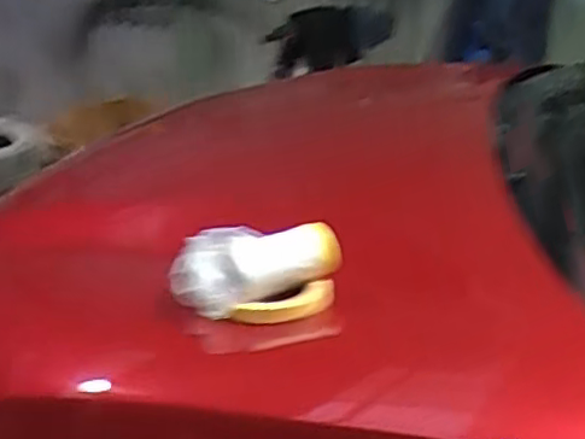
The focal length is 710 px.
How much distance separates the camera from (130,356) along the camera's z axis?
77.8 cm

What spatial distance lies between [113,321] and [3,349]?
0.675ft

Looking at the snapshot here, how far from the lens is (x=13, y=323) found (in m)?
1.091

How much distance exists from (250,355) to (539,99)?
3.723ft

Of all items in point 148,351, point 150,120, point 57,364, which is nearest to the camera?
point 148,351

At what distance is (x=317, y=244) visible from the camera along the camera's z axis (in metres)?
0.714

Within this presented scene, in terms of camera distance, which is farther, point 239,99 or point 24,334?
point 239,99

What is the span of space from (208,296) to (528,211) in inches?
23.21

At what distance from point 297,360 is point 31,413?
0.244 meters

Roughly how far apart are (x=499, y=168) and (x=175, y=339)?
23.43 inches

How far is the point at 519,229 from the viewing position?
3.427ft

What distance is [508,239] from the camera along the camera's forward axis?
1.016 meters

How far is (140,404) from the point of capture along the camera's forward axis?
575 mm

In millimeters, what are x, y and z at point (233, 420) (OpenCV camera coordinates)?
(-46, 156, 552)

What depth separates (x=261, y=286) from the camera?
27.16 inches

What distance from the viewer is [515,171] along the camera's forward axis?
42.51 inches

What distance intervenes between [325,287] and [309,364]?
0.081 meters

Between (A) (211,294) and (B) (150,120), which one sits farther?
(B) (150,120)

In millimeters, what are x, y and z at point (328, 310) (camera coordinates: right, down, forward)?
(35, 88, 683)

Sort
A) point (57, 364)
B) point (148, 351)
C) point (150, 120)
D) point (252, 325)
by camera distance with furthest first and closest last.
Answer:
1. point (150, 120)
2. point (57, 364)
3. point (148, 351)
4. point (252, 325)

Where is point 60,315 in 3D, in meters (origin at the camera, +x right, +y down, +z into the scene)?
(-0.339, 0.141, 1.055)

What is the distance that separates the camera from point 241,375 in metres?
0.701

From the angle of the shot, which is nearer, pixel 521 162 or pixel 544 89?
pixel 521 162
